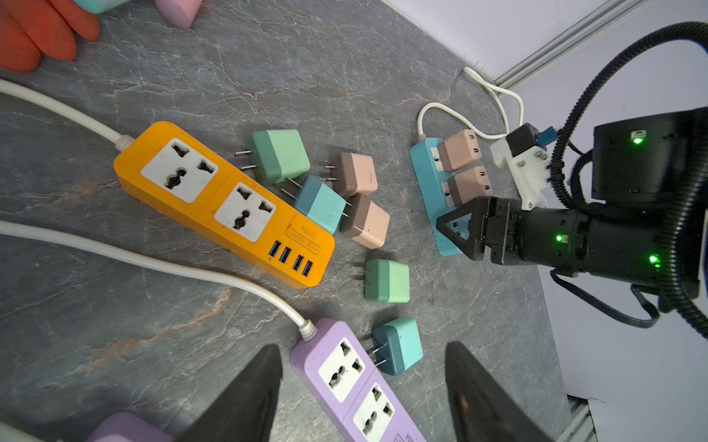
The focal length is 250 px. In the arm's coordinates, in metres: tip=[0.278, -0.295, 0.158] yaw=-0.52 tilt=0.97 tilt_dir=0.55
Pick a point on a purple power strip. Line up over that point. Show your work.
Purple power strip: at (367, 413)
Spot straight below the gripper: (255, 334)
Error right in the image: about 0.090 m
Error up in the image: about -0.059 m
Image right, in the arm's axes = (cos(yaw), sin(yaw)) = (cos(-0.52), sin(-0.52)) = (0.868, -0.497)
Image up, in the arm's axes = (-sin(yaw), cos(yaw)) = (0.497, 0.868)
Move = error right * image right + error up * image up = 0.090 * (0.868, -0.497) + (-0.059) * (0.497, 0.868) = (0.049, -0.096) m
Target = tip + move = (0.278, -0.295) + (0.049, -0.096) = (0.327, -0.391) m
Length of the move = sqrt(0.049^2 + (-0.096)^2) = 0.108 m
Lined up already (within 0.02 m)? 0.108 >= 0.02, so no
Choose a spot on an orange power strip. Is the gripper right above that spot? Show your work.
Orange power strip: at (173, 174)
Spot straight below the gripper: (255, 334)
Error right in the image: about -0.076 m
Error up in the image: about 0.101 m
Image right, in the arm's axes = (cos(yaw), sin(yaw)) = (cos(-0.52), sin(-0.52)) = (0.868, -0.497)
Image up, in the arm's axes = (-sin(yaw), cos(yaw)) = (0.497, 0.868)
Move = error right * image right + error up * image up = -0.076 * (0.868, -0.497) + 0.101 * (0.497, 0.868) = (-0.016, 0.125) m
Target = tip + move = (0.278, -0.295) + (-0.016, 0.125) = (0.262, -0.170) m
Length of the move = sqrt((-0.016)^2 + 0.125^2) = 0.126 m
Lined up (within 0.02 m)? 0.126 >= 0.02, so no
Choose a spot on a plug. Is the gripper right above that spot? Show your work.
Plug: at (365, 226)
Spot straight below the gripper: (255, 334)
Error right in the image: about 0.090 m
Error up in the image: about 0.095 m
Image right, in the arm's axes = (cos(yaw), sin(yaw)) = (cos(-0.52), sin(-0.52)) = (0.868, -0.497)
Image up, in the arm's axes = (-sin(yaw), cos(yaw)) = (0.497, 0.868)
Move = error right * image right + error up * image up = 0.090 * (0.868, -0.497) + 0.095 * (0.497, 0.868) = (0.125, 0.038) m
Target = tip + move = (0.278, -0.295) + (0.125, 0.038) = (0.403, -0.257) m
Length of the move = sqrt(0.125^2 + 0.038^2) = 0.131 m
Lined up (within 0.02 m)? 0.131 >= 0.02, so no
